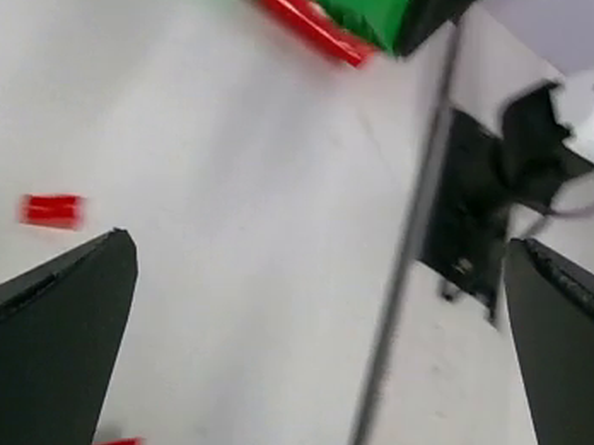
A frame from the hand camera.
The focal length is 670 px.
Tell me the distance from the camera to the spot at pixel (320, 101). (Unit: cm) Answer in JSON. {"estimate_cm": 60}
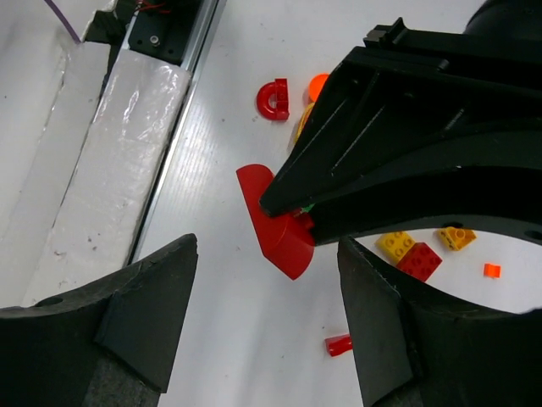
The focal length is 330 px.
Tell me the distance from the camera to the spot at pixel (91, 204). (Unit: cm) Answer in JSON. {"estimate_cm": 39}
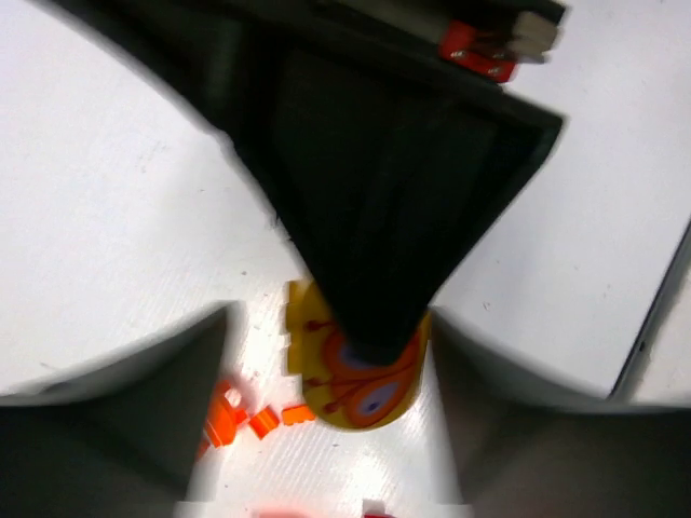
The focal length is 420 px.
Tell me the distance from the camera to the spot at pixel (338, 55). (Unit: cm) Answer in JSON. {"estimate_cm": 8}
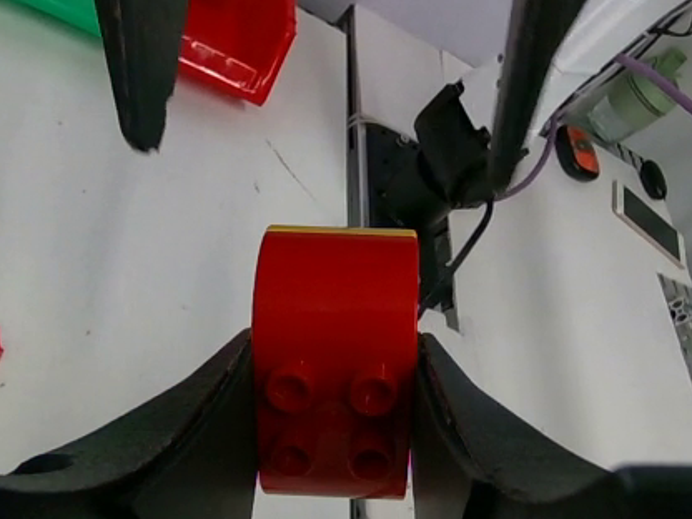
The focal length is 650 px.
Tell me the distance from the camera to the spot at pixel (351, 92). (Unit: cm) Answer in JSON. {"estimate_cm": 70}
